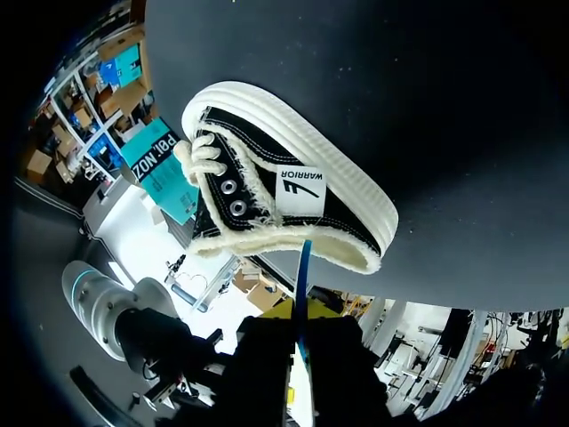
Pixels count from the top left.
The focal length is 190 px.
The vector from the shoe at (294,177) to the shoebox at (160,165) has a length of 405 millimeters.
The picture puts the shoebox at (160,165) at a depth of 339 millimeters.
The shoe at (294,177) sits 123 millimeters from the camera.
From the lens, the spot at (205,229) is about 119 millimeters away.
From the viewpoint of this photo, the spot at (171,330) is 129 millimeters away.
The depth gap between the spot at (396,84) and the farther spot at (186,264) is 1846 millimeters.
The spot at (346,231) has a depth from the camera of 131 millimeters.
